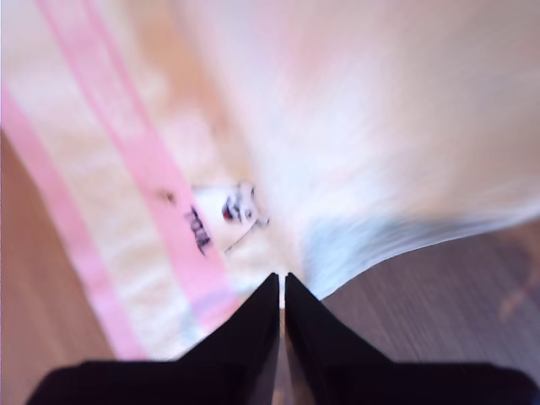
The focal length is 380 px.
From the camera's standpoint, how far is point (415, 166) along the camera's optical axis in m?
0.184

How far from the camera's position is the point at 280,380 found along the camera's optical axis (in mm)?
187

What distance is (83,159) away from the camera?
0.187 m

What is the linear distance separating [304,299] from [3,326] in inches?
6.61

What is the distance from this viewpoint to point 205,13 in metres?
0.180

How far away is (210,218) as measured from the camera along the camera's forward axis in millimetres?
186

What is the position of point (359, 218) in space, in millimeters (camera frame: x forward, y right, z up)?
(184, 40, -7)

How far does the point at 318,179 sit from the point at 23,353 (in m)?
0.169

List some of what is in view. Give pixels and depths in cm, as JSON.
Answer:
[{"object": "towel", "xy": [380, 126], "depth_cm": 18.3}]

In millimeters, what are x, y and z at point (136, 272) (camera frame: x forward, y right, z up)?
(188, -68, -33)

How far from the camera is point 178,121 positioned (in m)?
0.185

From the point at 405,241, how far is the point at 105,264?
0.147 metres

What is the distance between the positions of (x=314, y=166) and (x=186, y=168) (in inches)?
2.44

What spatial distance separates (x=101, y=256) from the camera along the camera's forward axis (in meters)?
0.188

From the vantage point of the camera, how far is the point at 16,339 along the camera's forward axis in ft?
0.620
